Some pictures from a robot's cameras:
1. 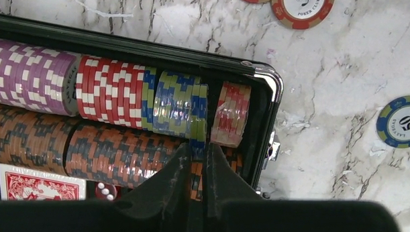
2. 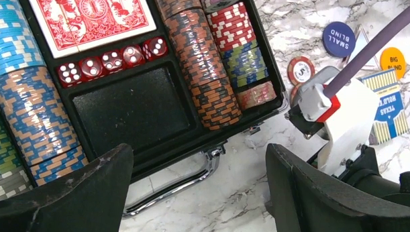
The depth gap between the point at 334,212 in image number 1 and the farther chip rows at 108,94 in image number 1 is one hundred thirty-one millimetres.
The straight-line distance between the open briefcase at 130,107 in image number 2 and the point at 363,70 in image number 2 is three hundred thirteen millimetres.
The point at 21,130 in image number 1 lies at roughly one hundred eighty-three millimetres from the camera.
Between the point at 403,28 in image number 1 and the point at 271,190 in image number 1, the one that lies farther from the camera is the point at 271,190 in image number 1.
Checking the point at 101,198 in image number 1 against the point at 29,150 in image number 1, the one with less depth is the point at 29,150 in image number 1.
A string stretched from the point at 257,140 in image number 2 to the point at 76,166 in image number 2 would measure one hundred ninety millimetres.
